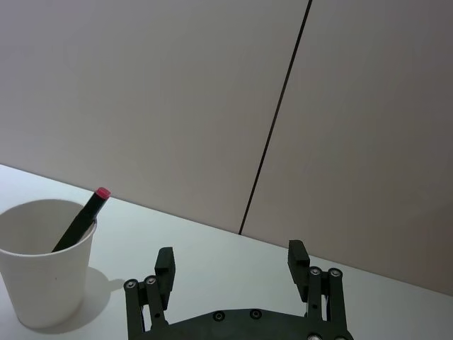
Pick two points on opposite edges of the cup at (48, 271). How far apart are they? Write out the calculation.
Actual size: about 12.8 cm
Edge pixels: (48, 200), (48, 326)
Size in pixels = 326 - 200 = 126 px
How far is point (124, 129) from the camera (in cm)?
44.9
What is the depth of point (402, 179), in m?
0.383
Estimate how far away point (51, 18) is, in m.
0.399
